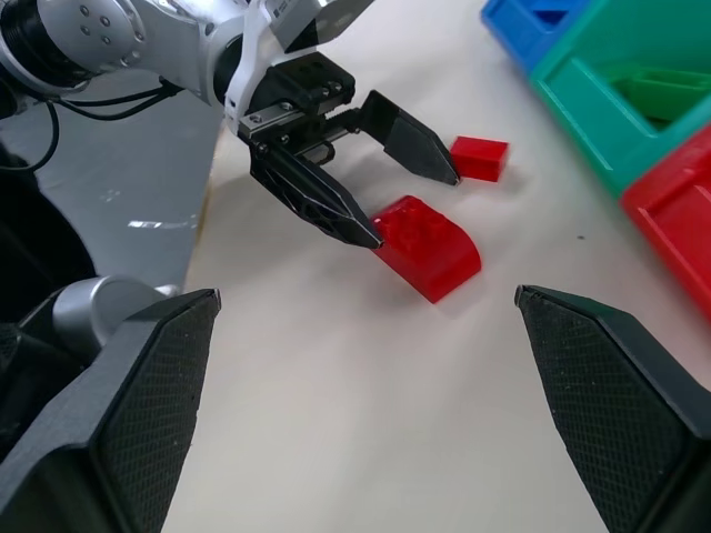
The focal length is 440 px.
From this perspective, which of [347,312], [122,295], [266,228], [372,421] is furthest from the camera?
[122,295]

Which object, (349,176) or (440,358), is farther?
(349,176)

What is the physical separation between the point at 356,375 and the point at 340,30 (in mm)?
166

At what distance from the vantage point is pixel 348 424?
17.5 centimetres

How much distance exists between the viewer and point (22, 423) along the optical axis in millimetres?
294

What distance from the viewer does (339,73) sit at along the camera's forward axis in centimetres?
23.6

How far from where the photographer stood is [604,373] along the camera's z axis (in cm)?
7.1

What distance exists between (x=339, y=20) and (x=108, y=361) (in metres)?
0.192

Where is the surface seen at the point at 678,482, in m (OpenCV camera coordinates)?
(0.044, 0.029, 0.058)

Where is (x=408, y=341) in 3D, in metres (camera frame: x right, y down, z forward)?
(0.026, 0.034, 0.196)

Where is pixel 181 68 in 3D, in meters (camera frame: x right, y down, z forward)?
(-0.097, -0.113, 0.253)

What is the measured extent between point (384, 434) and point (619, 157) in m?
0.164

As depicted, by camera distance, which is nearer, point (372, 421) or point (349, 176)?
point (372, 421)

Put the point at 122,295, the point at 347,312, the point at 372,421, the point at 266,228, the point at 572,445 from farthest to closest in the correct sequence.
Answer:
1. the point at 122,295
2. the point at 266,228
3. the point at 347,312
4. the point at 372,421
5. the point at 572,445

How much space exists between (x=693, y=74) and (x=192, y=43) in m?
0.263

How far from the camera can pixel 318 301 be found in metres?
0.218

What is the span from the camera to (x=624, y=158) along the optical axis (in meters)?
0.198

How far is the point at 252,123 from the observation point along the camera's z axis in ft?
0.684

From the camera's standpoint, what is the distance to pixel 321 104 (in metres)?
0.227

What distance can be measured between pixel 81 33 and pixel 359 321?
225 millimetres

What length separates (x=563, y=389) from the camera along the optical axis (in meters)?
0.084

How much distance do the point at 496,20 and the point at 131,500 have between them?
0.373m

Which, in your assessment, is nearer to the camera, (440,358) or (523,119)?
(440,358)
